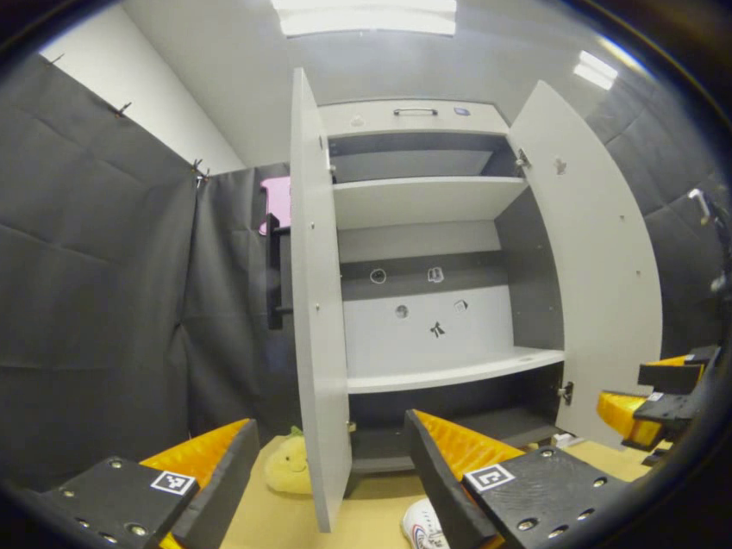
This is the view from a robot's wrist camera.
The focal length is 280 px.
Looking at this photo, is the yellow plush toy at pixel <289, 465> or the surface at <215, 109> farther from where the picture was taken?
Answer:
the surface at <215, 109>
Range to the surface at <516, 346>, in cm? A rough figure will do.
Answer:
It's roughly 64 centimetres from the lens.
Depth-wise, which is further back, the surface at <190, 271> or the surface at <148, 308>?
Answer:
The surface at <190, 271> is deeper.
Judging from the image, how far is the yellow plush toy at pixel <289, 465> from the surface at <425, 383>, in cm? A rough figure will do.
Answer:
34 centimetres or so.
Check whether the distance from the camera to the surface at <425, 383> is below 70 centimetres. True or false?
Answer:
true
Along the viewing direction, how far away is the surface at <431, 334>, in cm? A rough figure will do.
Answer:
69 centimetres from the camera.
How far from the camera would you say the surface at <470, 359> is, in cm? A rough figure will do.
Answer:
About 68 centimetres.
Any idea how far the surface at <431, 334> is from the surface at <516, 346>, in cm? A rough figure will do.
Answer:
About 25 centimetres, straight-line.
